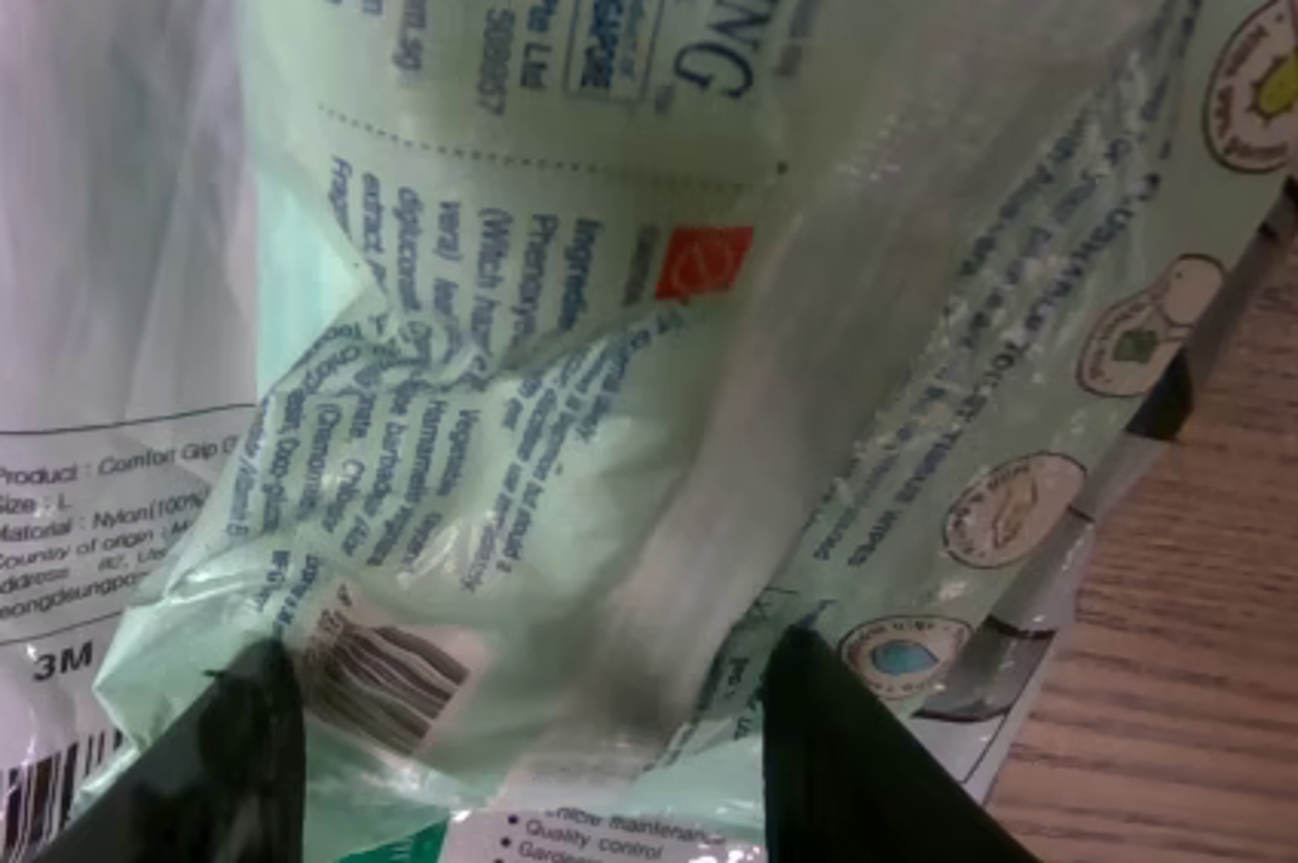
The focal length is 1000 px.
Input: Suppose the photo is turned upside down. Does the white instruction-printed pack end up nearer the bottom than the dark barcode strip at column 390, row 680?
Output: Yes.
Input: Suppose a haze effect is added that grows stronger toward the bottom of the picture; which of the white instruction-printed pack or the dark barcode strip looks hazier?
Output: The dark barcode strip.
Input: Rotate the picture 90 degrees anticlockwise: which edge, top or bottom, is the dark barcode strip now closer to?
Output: Bottom.
